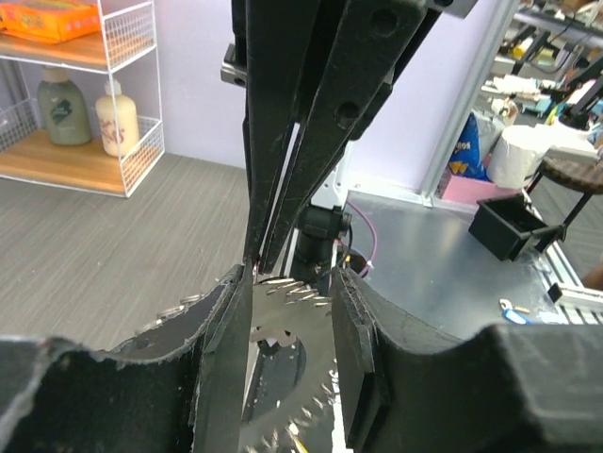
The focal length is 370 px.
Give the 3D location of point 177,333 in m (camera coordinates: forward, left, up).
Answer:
(0.080, 0.027, -0.023)

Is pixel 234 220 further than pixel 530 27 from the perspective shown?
No

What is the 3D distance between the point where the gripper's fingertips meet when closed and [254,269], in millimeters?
25

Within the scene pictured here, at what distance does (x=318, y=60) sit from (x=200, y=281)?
530 millimetres

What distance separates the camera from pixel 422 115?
798mm

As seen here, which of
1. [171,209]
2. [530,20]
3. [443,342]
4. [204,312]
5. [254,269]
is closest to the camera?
[443,342]

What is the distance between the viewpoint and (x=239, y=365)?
0.355 feet

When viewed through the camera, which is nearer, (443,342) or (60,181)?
(443,342)

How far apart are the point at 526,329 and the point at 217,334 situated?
0.062m

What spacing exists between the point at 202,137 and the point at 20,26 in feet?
1.207

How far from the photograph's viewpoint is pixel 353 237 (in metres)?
0.743

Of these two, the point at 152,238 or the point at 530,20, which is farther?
the point at 530,20

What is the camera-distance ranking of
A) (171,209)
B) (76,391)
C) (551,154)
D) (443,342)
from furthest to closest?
(551,154) > (171,209) > (443,342) > (76,391)

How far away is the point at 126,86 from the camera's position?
0.801 m

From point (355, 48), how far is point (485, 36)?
0.729 metres

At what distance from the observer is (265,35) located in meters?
0.112

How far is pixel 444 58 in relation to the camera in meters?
0.722

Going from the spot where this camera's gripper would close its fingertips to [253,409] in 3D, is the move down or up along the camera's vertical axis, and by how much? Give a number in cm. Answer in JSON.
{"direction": "down", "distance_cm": 20.7}

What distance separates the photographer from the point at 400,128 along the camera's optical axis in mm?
821

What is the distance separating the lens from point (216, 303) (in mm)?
100

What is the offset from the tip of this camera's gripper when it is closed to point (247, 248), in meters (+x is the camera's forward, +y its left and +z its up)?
(0.010, 0.020, 0.010)

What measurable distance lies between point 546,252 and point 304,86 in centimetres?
85.5

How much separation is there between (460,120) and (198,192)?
0.574 m

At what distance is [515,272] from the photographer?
0.735 meters

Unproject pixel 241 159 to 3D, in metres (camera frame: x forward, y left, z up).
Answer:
(0.890, 0.146, 0.165)

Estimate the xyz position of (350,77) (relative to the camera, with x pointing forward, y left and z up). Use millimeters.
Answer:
(118, -16, 48)

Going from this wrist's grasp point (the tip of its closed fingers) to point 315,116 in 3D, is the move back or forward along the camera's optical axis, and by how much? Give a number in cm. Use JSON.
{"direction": "back", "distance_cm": 2.0}
